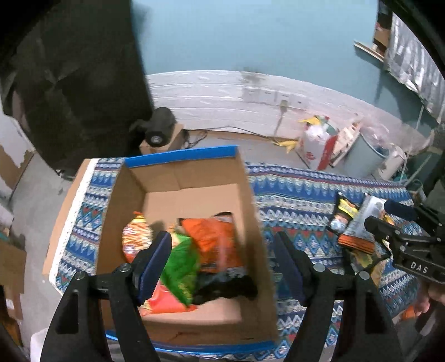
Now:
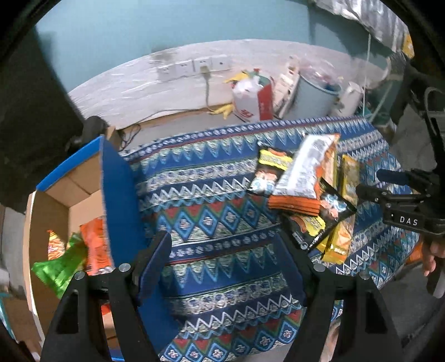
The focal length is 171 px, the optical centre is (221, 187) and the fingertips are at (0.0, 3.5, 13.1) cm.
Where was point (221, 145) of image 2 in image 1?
[313, 186]
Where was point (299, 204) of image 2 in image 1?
[361, 244]
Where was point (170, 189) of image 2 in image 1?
[277, 211]
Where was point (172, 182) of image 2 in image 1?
[279, 205]
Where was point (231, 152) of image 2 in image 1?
[319, 194]
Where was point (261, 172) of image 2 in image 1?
[339, 215]
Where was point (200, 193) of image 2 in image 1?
[297, 220]
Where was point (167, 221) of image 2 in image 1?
[272, 236]
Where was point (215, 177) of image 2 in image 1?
[307, 211]
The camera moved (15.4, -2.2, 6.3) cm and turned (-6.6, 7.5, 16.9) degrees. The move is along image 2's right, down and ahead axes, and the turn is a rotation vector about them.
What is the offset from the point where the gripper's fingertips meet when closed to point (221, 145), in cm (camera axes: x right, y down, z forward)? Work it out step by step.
Same point in image 1: (313, 186)
Lens distortion: too large to triangulate
Depth by eye ≈ 31.8 cm
Right of the camera ≈ 0.1 cm
Down from the camera ≈ -8.0 cm
From the fingertips = (right, down, depth) - fingertips = (0.1, -8.0, 31.8) - (0.0, 3.5, 13.1) = (0.1, -11.5, 18.7) cm
Between the fingers? no
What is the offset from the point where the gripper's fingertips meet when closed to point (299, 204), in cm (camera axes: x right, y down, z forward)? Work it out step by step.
Same point in image 1: (361, 244)
Lens distortion: too large to triangulate
Depth by eye ≈ 22.4 cm
Right of the camera ≈ 11.2 cm
Down from the camera ≈ 2.3 cm
From the fingertips = (right, down, depth) - fingertips = (11.2, 2.3, 22.4) - (0.0, 3.5, 13.1) = (11.2, -1.2, 9.3) cm
Between the fingers? no
